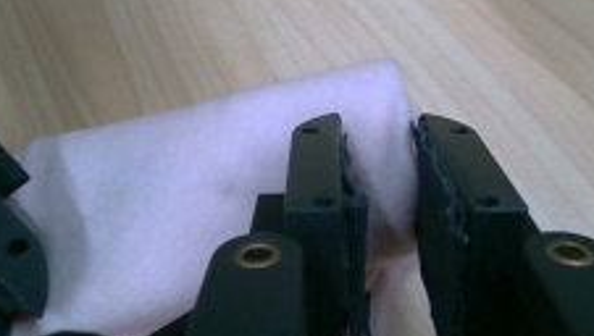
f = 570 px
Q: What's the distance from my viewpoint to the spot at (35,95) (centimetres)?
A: approx. 14.6 cm
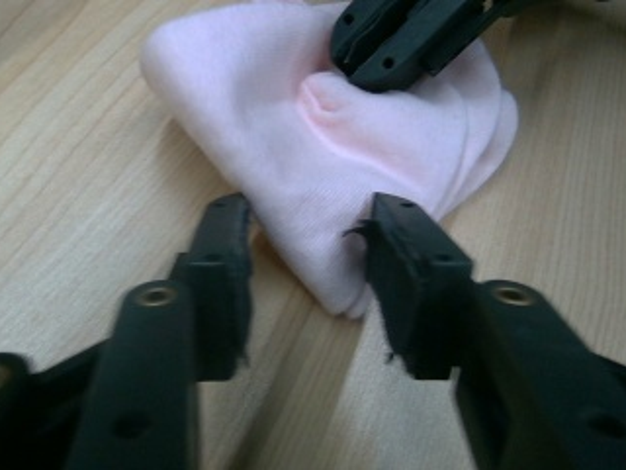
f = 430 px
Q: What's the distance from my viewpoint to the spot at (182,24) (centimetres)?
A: approx. 9.3 cm
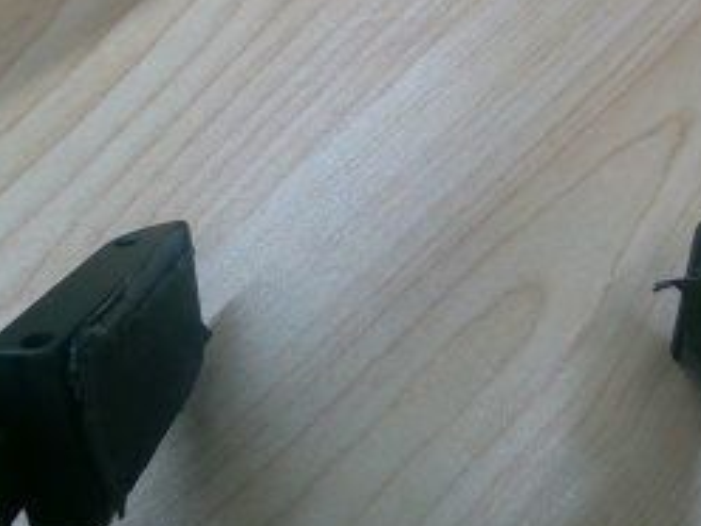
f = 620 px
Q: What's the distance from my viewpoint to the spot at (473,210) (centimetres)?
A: approx. 11.1 cm
